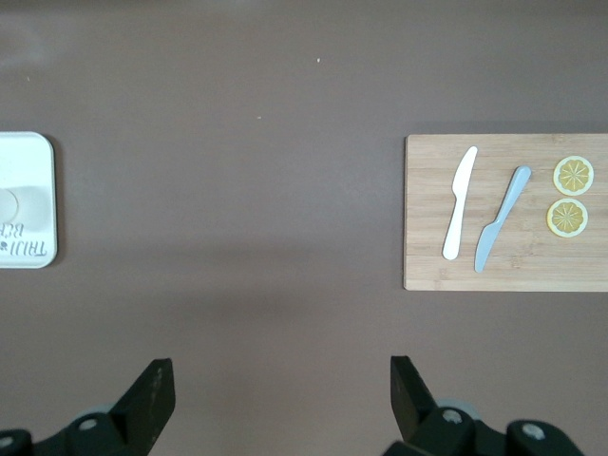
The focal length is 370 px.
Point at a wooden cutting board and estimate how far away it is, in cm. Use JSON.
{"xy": [530, 258], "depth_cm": 55.6}
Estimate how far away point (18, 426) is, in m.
0.624
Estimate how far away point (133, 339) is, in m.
0.606
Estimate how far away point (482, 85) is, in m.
0.558
